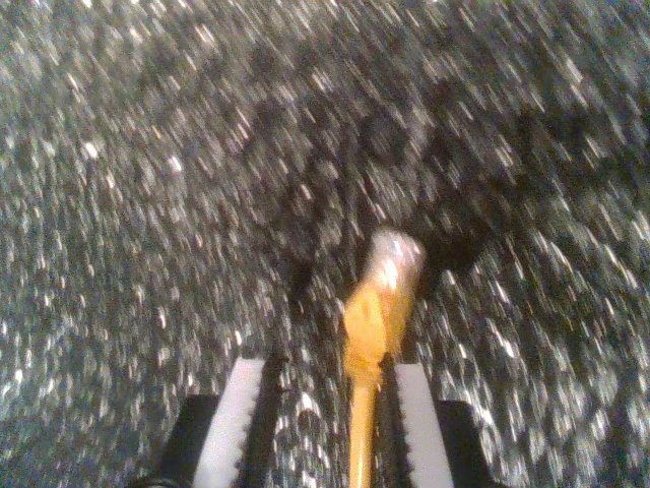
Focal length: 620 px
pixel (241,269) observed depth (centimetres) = 17.8
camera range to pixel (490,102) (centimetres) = 15.7
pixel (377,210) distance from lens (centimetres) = 16.8
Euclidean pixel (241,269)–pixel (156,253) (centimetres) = 2.5
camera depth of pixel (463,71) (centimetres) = 15.7
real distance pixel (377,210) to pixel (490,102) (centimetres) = 4.0
